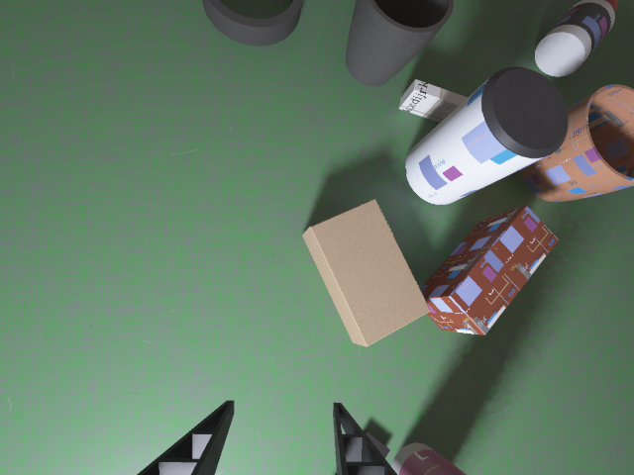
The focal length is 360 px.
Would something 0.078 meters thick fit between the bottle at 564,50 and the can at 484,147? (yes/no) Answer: yes
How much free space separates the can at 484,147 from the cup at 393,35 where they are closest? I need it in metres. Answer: 0.058
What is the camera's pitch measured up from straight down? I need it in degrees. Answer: 16
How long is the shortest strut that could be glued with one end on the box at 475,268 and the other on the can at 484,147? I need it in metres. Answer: 0.032
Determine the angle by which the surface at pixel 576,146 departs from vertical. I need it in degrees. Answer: 1
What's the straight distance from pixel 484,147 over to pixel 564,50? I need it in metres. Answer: 0.239
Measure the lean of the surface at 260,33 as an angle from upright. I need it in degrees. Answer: 0
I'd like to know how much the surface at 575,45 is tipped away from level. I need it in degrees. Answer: 89
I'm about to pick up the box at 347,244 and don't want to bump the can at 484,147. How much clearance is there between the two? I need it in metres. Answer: 0.053
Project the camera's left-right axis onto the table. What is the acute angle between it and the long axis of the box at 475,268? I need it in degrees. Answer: 44
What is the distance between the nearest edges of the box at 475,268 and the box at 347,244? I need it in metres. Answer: 0.006
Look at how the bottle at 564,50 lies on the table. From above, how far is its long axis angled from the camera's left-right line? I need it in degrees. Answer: 47
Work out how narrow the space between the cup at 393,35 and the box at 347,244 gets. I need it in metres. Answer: 0.119
